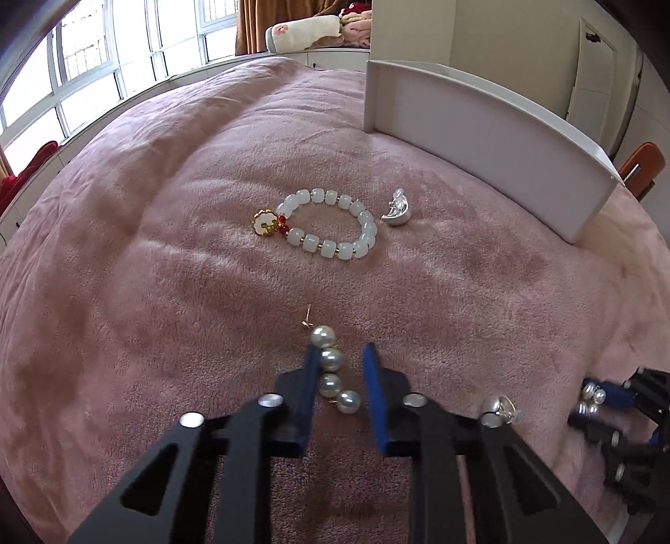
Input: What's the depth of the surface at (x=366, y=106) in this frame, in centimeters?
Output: approx. 25 centimeters
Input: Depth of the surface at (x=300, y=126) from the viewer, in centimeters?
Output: approx. 24 centimeters
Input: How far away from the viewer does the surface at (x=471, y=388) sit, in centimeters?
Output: approx. 12 centimeters
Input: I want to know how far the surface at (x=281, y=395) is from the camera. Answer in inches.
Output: approx. 3 inches
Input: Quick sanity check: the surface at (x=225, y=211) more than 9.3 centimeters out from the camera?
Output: yes
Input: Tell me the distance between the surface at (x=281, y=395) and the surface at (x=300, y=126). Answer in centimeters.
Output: approx. 26 centimeters
